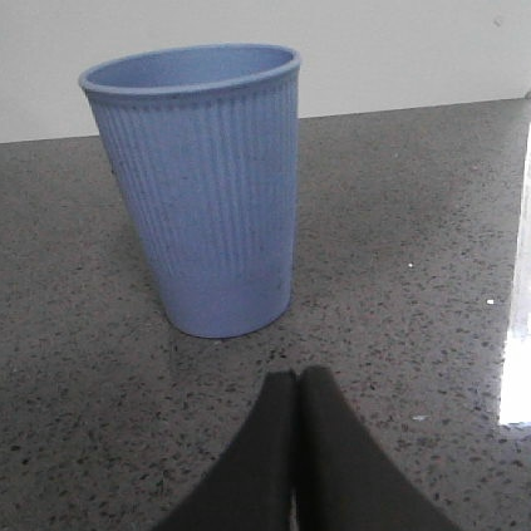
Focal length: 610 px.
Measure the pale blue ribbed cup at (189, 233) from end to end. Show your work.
Actual size ≈ 12.6 cm
Endpoints: (189, 48), (189, 334)
Size in pixels = 334 - 48 = 286 px
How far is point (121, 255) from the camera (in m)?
0.336
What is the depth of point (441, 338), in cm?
25.0
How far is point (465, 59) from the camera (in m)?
0.540
